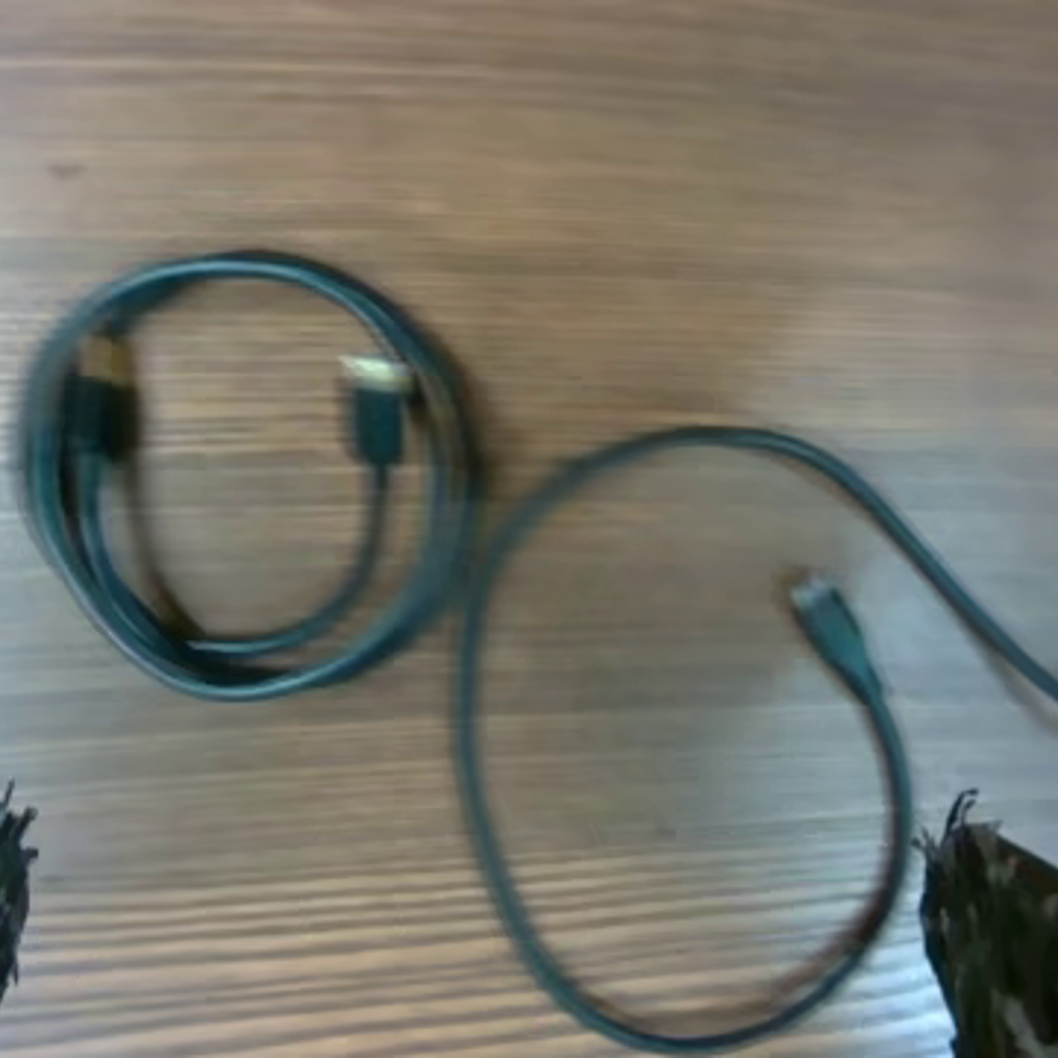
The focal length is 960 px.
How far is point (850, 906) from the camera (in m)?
0.31
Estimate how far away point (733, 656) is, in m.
0.30
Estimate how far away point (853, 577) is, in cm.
30.9
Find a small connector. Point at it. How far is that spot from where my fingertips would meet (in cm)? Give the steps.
Where the fingertips would meet: pixel (480, 869), depth ≈ 9.5 cm
Small connector: pixel (380, 383), depth ≈ 27.3 cm
Ahead = object depth - fingertip depth = 27.3 - 9.5 = 17.8 cm
Right of the fingertips ≈ -3.0 cm
Down from the fingertips ≈ -7.6 cm
Distance = sqrt(ahead^2 + right^2 + down^2) = sqrt(17.8^2 + (-3.0)^2 + (-7.6)^2) = 19.6 cm
